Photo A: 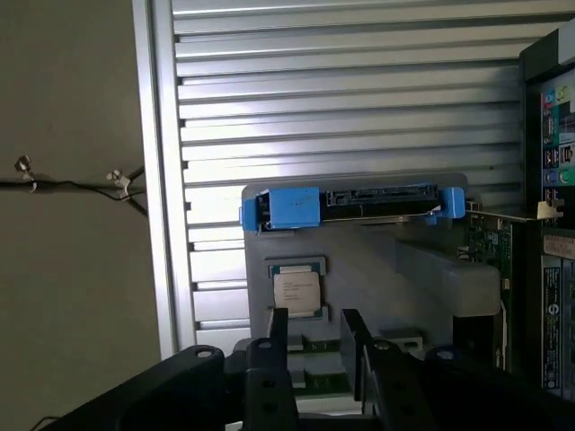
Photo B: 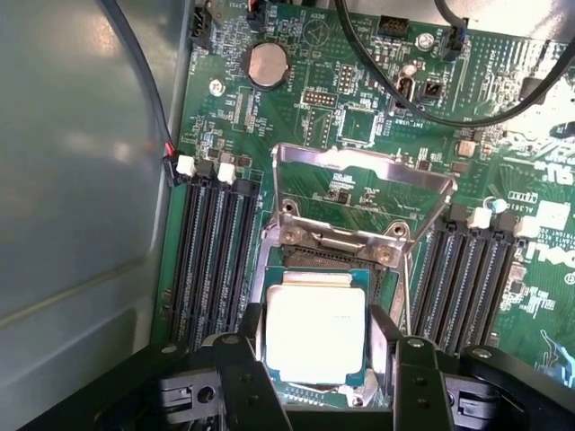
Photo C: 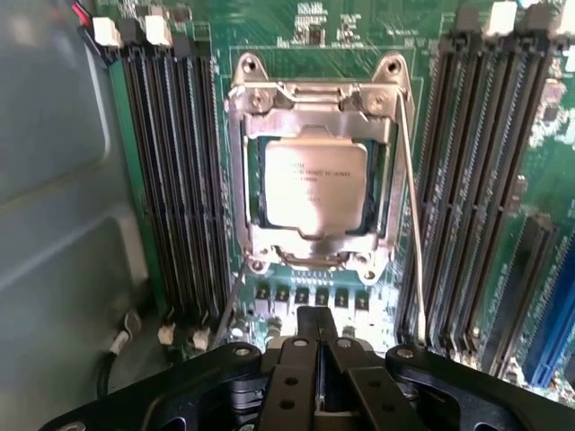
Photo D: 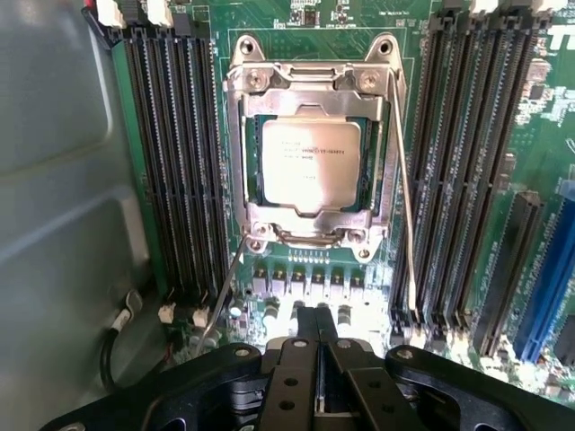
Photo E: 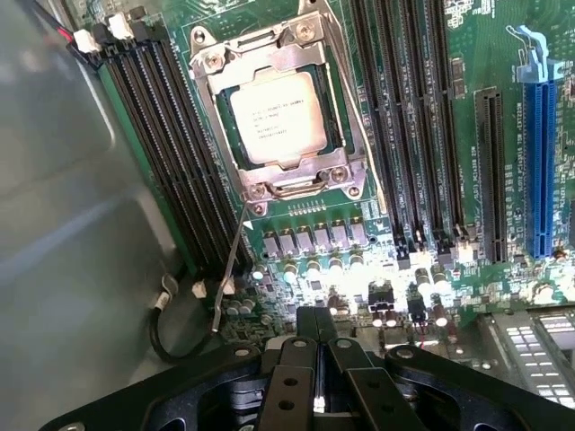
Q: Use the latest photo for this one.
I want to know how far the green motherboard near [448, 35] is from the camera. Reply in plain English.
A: The estimated depth of the green motherboard near [448, 35] from the camera is 15.5cm.
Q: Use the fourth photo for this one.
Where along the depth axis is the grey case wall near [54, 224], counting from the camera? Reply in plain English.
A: Measured from the camera, the grey case wall near [54, 224] is 13.9cm away.
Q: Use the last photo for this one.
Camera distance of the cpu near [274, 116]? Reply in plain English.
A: The depth of the cpu near [274, 116] is 17.7cm.
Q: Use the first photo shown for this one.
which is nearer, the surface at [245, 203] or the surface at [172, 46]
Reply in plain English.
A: Out of the surface at [245, 203] and the surface at [172, 46], closest to the camera is the surface at [245, 203].
